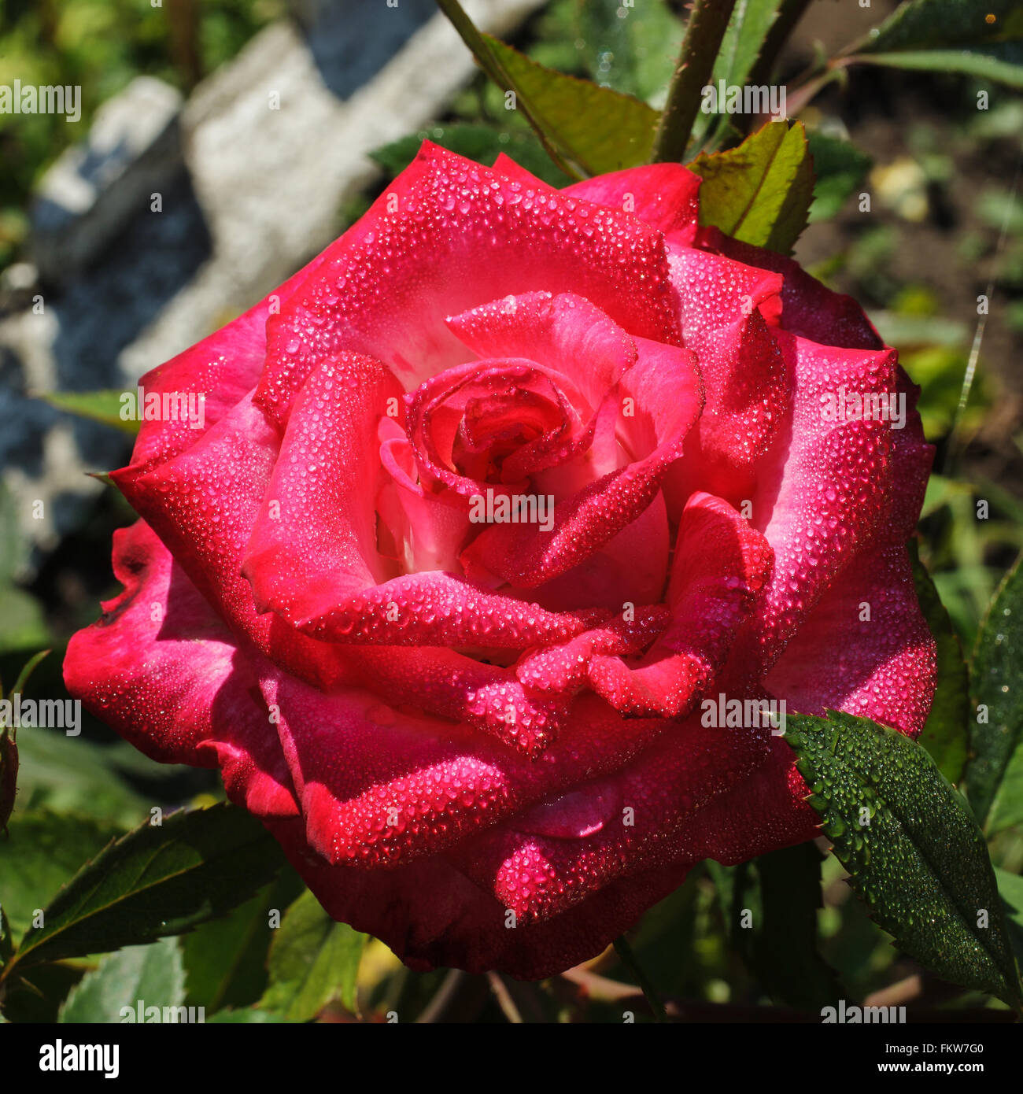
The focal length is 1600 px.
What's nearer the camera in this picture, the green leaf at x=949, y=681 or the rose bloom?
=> the rose bloom
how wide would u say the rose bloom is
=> approx. 98 mm
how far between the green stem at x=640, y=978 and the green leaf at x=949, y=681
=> approx. 66 mm
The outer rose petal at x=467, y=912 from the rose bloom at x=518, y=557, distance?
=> approx. 44 mm
